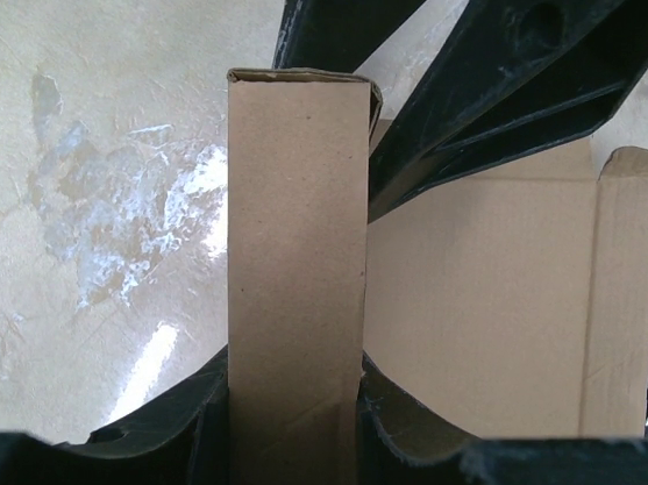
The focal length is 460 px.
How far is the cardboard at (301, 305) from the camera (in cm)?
9.7
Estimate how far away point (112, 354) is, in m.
0.227
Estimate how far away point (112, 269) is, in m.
0.226
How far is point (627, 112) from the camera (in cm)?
25.9
